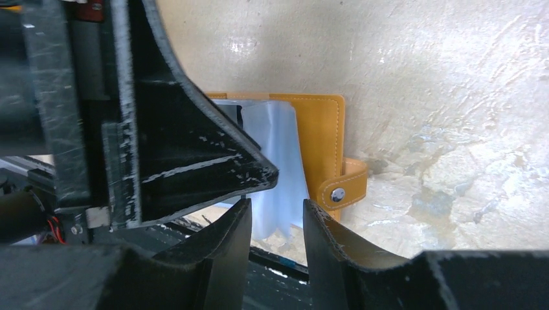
The spot at (521,142) appears at a camera distance of 0.16 m.
The photo places the spot at (313,257) at a depth of 0.10 m.
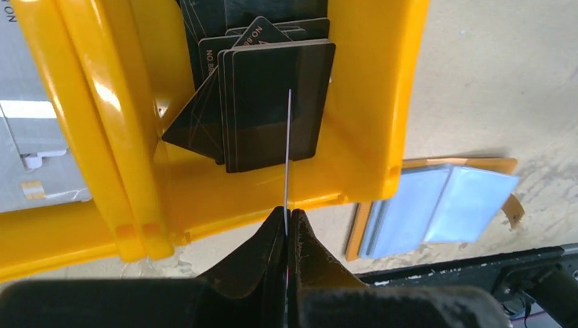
The spot at (330,228) appears at a camera distance of 0.29 m.
The photo places the spot at (268,262) at a depth of 0.09 m.
